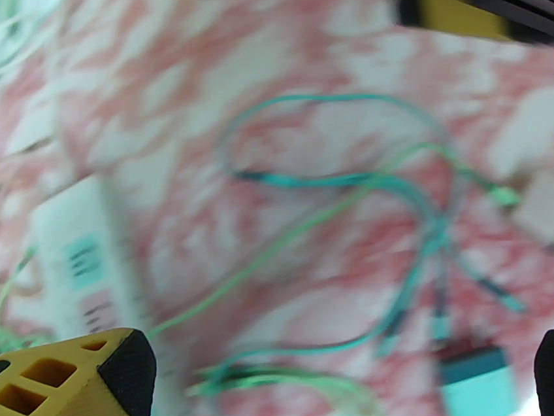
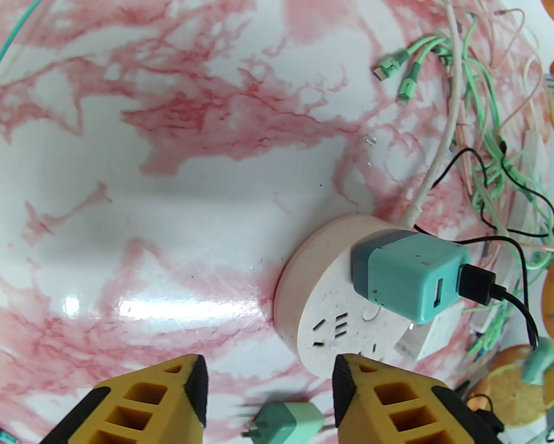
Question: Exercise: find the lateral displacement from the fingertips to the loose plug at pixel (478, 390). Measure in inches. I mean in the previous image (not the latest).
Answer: right by 3.3

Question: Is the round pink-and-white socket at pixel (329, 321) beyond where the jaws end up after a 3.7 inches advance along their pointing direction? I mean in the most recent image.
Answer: no

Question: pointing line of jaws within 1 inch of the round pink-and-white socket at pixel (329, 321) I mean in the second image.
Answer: no

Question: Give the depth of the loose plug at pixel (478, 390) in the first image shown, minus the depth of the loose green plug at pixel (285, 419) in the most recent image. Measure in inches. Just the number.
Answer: 1.6

